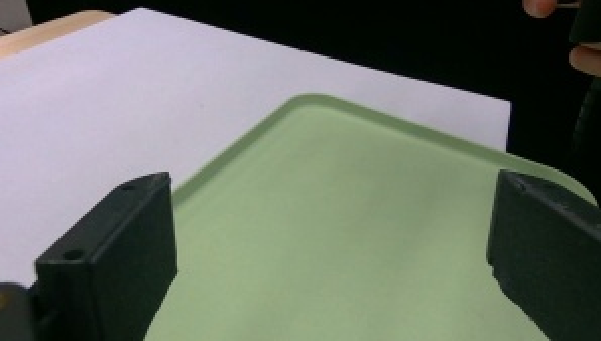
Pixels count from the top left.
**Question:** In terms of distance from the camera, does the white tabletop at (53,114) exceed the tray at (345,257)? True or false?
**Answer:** true

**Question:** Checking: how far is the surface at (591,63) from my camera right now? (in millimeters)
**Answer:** The depth is 264 mm.

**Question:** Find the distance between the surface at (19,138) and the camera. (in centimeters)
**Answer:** Looks like 35.9 cm.

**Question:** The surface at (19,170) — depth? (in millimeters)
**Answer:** 327 mm, roughly.

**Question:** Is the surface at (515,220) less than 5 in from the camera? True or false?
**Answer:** true

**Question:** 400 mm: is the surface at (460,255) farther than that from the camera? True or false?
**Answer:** false

